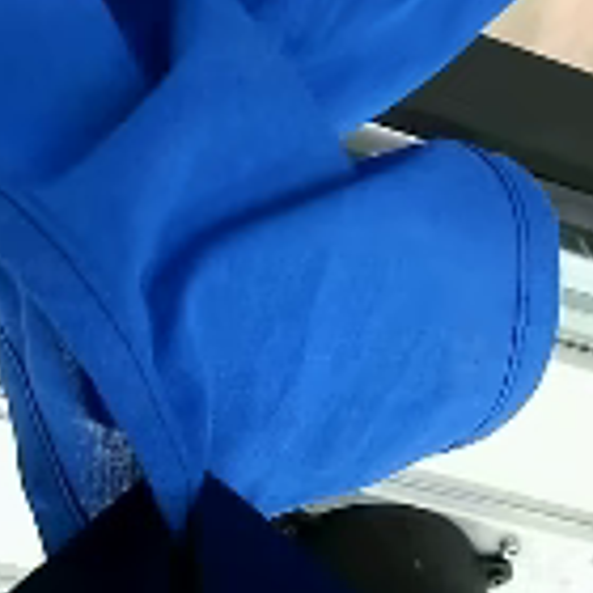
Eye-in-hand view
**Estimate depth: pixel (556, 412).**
43.2 cm.

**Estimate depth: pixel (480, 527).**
46.0 cm.

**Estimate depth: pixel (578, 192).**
37.7 cm.

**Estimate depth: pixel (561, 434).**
43.9 cm.

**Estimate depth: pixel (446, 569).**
42.6 cm.

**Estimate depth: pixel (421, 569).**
41.8 cm.

